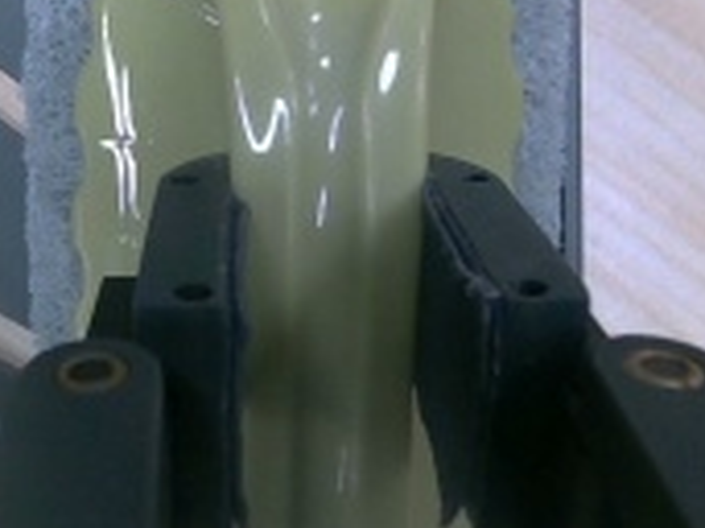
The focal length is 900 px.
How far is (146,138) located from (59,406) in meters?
0.064

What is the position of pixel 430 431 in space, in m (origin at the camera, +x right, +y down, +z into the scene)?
(0.008, 0.017, 0.095)

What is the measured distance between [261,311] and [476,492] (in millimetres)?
27

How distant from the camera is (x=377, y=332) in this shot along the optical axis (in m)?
0.096

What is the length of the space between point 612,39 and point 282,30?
0.109m

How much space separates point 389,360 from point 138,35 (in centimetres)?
5.7

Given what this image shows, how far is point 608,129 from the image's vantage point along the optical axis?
0.605 feet

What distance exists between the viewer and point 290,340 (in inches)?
3.74

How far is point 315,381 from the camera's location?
0.313 feet

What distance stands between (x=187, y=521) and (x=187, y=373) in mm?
15

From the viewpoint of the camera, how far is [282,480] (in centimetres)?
9.8

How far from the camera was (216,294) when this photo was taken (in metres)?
0.076

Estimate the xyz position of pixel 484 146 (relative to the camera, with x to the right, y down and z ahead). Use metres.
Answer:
(0.019, -0.017, 0.133)

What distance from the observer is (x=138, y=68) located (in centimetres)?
11.9

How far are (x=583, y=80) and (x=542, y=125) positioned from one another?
51mm

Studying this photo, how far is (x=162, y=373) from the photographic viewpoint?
72mm

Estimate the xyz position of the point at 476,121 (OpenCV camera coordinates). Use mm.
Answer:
(17, -21, 131)

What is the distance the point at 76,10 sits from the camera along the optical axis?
12.7 cm
